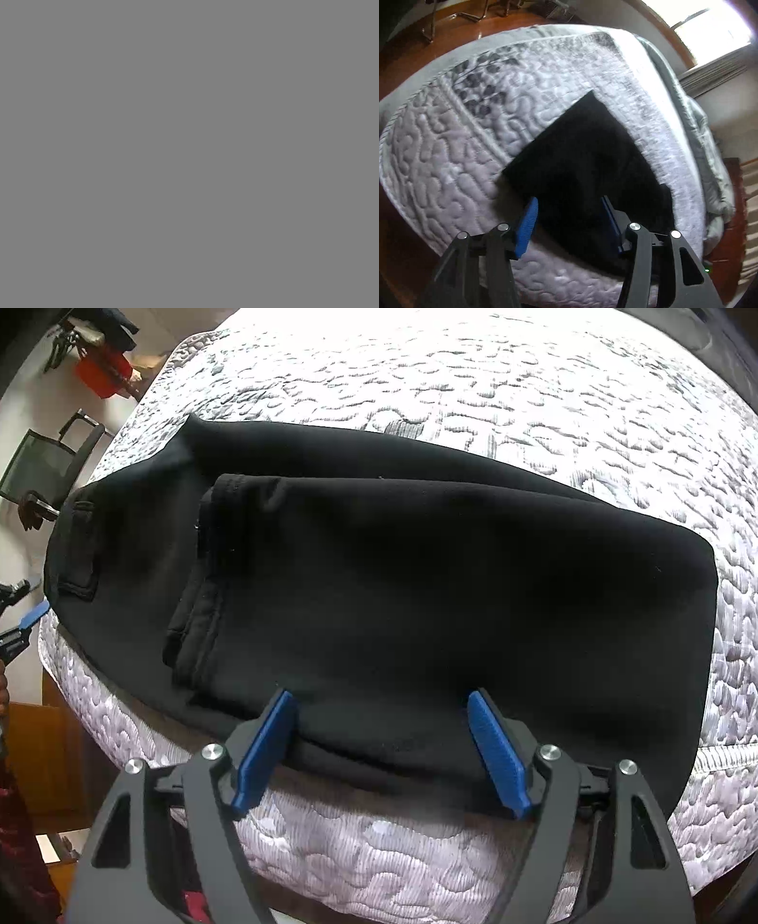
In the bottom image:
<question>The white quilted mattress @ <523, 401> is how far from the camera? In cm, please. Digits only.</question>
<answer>14.2</answer>
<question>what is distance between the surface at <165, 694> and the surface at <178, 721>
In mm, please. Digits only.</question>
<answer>18</answer>
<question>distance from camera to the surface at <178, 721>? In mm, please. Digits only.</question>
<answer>133</answer>
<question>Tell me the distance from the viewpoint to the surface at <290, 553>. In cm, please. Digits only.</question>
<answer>13.1</answer>
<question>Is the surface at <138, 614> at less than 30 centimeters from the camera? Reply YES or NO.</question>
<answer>YES.</answer>
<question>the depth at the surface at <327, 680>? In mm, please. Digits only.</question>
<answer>124</answer>
